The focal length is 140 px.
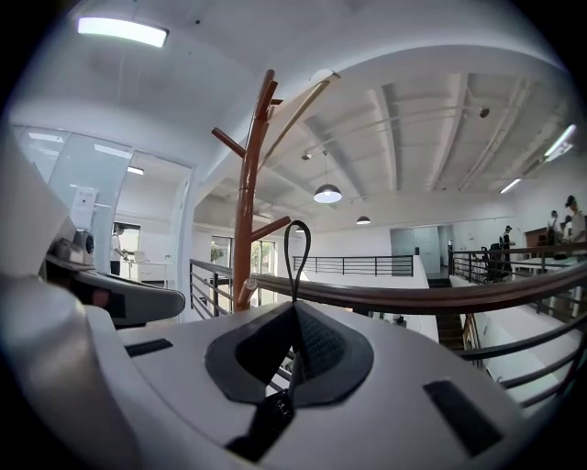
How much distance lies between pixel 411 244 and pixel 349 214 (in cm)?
270.6

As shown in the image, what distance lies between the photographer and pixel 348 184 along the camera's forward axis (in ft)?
14.404

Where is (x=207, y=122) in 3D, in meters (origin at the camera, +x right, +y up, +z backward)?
(-1.573, 2.012, -1.853)

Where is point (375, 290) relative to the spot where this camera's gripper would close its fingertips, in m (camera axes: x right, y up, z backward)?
(0.282, -0.140, -0.313)

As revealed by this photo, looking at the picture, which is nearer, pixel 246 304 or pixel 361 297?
pixel 246 304

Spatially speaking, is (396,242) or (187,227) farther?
(396,242)

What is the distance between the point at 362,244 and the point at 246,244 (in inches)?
231.89

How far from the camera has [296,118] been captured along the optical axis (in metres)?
0.176

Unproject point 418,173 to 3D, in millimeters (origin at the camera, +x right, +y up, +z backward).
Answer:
(3921, 1948, -3340)

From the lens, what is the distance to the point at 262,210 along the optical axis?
18.870ft

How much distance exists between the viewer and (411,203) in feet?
13.774

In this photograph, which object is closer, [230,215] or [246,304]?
[246,304]

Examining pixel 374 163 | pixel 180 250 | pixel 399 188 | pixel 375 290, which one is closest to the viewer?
pixel 375 290

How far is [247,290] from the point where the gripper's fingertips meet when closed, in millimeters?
76

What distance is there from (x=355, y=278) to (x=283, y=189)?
450.3cm

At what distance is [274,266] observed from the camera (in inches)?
281.40

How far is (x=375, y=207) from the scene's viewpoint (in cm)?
504.1

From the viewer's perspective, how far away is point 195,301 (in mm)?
1941

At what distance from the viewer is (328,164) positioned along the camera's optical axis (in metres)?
3.507

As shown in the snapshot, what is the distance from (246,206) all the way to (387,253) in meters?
5.791

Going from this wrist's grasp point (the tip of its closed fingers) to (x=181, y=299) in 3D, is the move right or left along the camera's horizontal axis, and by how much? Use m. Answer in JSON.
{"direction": "left", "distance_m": 0.108}

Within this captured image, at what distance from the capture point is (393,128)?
217.2cm

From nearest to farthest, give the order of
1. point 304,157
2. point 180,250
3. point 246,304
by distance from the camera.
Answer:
point 246,304 → point 180,250 → point 304,157

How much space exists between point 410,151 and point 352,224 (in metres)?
3.464

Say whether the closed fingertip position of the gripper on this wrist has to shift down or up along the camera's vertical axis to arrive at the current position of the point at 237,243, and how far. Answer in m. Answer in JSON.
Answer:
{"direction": "up", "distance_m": 0.037}

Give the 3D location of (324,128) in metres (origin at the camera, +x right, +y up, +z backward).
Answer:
(0.623, 2.266, -2.541)

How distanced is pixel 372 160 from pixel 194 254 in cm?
652.4
